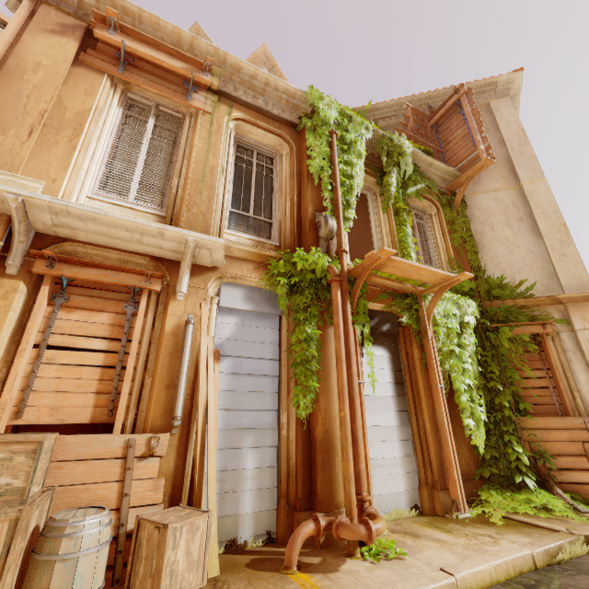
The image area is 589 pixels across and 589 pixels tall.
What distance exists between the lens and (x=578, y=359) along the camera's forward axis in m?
7.15

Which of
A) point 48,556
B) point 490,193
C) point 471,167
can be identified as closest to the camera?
point 48,556

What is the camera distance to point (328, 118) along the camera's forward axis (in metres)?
7.14

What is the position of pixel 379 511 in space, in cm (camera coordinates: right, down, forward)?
(148, 377, 513)

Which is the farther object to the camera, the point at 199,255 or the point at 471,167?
the point at 471,167

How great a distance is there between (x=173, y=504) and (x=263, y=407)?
1728 millimetres

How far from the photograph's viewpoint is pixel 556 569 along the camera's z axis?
379cm

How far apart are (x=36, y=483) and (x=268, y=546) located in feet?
9.90

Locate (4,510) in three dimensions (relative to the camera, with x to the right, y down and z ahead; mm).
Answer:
(-2397, 1782, 2432)

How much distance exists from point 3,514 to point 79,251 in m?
3.21

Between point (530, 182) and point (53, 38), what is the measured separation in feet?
40.2

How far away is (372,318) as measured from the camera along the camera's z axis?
21.4ft

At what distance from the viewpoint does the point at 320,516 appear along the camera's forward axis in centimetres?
377

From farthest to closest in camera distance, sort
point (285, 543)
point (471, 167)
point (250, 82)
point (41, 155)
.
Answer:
point (471, 167)
point (250, 82)
point (41, 155)
point (285, 543)

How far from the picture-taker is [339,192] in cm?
641

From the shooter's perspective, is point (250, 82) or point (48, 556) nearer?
point (48, 556)

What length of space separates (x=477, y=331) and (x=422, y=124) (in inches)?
301

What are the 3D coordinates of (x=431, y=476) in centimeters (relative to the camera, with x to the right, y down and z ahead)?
(264, 351, 569)

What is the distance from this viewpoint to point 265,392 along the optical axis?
4.96 m

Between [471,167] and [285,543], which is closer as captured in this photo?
[285,543]

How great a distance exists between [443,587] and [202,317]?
4355 mm

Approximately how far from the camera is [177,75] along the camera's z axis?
6.24 m

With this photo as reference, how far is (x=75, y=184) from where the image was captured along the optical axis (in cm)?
466
